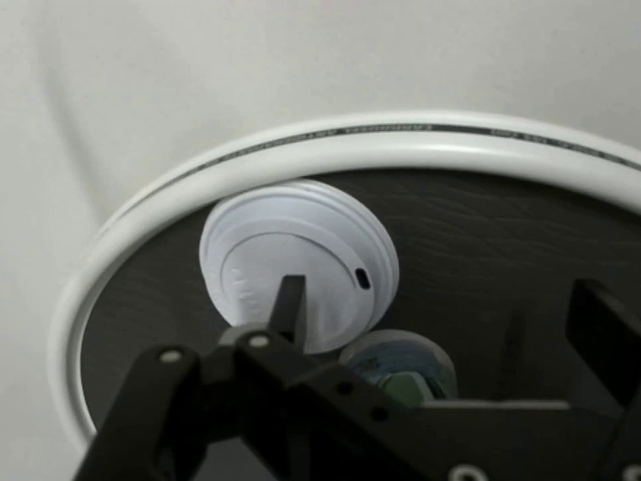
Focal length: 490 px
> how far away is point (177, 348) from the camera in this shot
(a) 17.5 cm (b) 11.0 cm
b
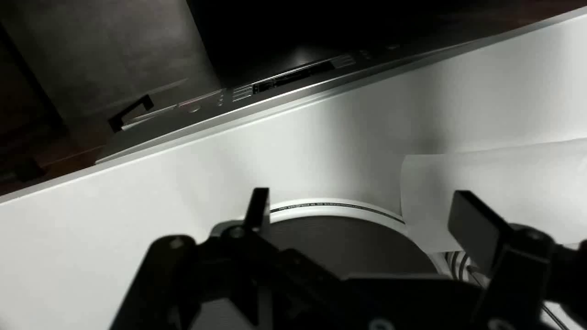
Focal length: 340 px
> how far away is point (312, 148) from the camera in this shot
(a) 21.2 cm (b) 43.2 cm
b
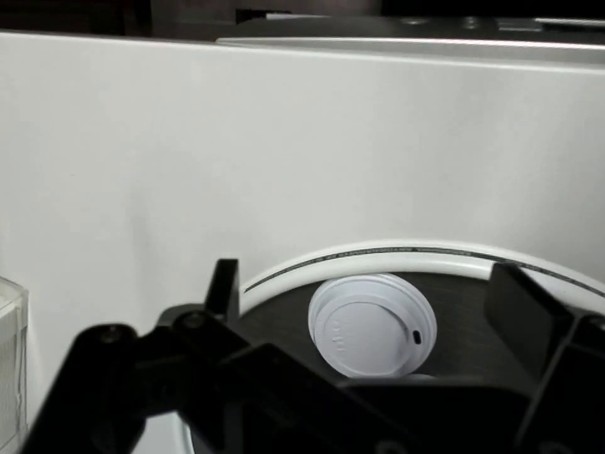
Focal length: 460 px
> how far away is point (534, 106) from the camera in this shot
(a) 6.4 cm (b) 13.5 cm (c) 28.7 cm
c
